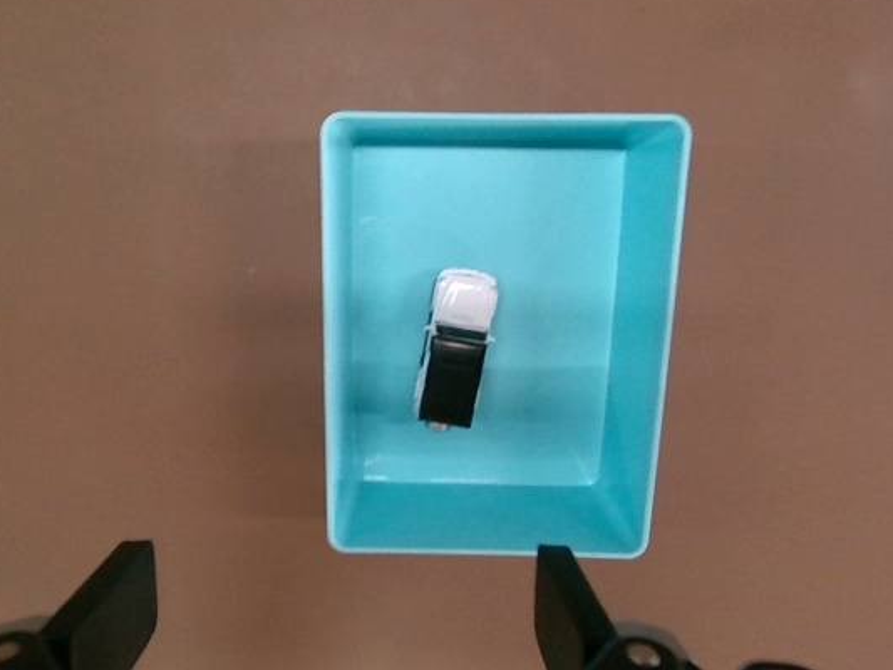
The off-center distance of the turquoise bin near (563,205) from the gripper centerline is 151 millimeters to the right.
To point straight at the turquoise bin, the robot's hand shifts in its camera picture up.
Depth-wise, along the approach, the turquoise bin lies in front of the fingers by 375 millimeters.
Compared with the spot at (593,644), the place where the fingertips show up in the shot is higher.
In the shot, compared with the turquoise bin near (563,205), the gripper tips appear lower.
